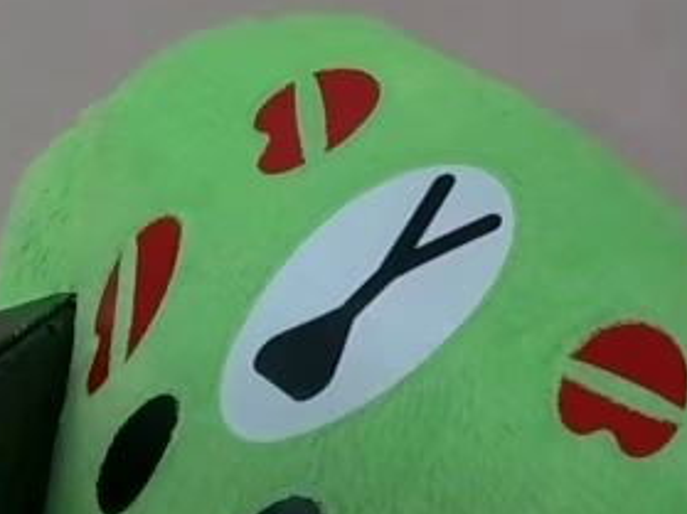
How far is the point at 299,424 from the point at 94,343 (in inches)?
1.12

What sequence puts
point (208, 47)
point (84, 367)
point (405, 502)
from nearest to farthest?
point (405, 502) → point (84, 367) → point (208, 47)

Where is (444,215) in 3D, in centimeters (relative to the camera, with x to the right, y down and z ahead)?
(0.9, -0.4, 9.1)

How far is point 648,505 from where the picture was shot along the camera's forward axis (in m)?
0.075

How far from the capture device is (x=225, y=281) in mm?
91

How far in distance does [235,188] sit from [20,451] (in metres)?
0.034

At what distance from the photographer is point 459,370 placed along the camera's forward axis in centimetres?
7.9

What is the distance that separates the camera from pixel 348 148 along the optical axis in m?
0.100

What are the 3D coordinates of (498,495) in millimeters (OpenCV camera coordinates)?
(12, 18, 73)

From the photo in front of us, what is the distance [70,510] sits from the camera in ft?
0.276

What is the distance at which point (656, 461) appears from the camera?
7.8cm

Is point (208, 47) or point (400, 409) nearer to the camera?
point (400, 409)

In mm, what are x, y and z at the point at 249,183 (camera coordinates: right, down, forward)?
(-10, -8, 100)

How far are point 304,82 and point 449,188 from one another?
1.03 inches

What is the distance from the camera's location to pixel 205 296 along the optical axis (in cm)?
9.0

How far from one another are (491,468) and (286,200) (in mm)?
35

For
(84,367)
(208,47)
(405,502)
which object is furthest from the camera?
(208,47)

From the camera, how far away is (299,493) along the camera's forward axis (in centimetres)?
7.5

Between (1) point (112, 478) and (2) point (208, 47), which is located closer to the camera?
(1) point (112, 478)

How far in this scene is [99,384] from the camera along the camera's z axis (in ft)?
0.300

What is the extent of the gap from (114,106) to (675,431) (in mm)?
78

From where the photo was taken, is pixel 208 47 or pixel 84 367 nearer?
pixel 84 367
